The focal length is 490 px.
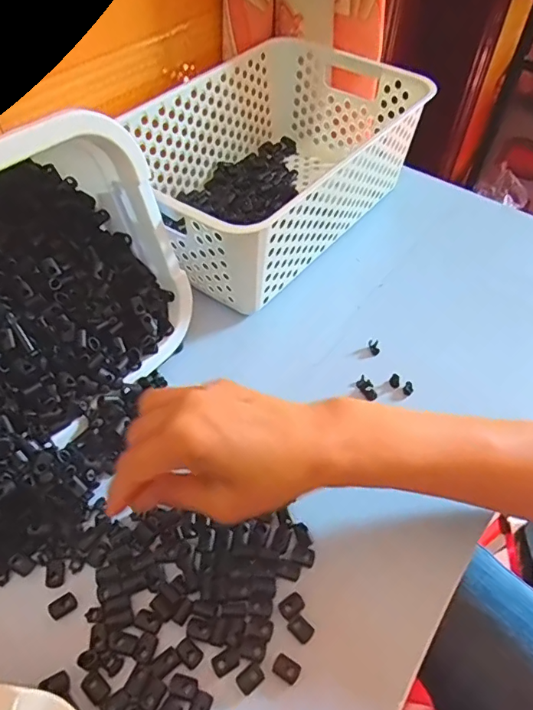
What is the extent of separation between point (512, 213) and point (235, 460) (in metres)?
0.456

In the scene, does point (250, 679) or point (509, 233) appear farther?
point (509, 233)

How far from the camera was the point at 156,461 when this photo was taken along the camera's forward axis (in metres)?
0.258

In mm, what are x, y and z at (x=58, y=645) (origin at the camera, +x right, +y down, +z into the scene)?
(-120, 168, 283)

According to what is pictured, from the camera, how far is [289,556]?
0.317m

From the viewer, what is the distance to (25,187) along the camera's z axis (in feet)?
1.156

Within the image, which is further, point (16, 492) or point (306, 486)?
point (16, 492)

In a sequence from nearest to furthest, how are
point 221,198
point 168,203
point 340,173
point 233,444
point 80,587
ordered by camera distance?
point 233,444, point 80,587, point 168,203, point 340,173, point 221,198

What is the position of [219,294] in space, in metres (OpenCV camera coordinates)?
(-0.043, -0.055, 0.444)

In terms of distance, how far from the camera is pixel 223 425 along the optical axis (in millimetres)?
259

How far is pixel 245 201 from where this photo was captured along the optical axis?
1.706 ft

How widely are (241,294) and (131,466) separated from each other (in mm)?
202

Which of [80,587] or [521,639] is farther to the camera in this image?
[521,639]

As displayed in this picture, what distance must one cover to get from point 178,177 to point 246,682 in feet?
1.505

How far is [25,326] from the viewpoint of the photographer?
1.123 feet

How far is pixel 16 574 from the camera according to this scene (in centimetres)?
30.7

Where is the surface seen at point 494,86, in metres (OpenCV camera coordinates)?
(0.603, -0.712, 1.294)

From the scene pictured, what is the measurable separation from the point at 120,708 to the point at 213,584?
0.253 feet

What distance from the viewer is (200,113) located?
512 millimetres

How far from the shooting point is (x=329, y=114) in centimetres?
57.0

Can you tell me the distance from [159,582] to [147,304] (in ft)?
0.663

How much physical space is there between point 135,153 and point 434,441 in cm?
26.6

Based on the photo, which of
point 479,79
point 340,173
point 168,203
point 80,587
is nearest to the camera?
point 80,587
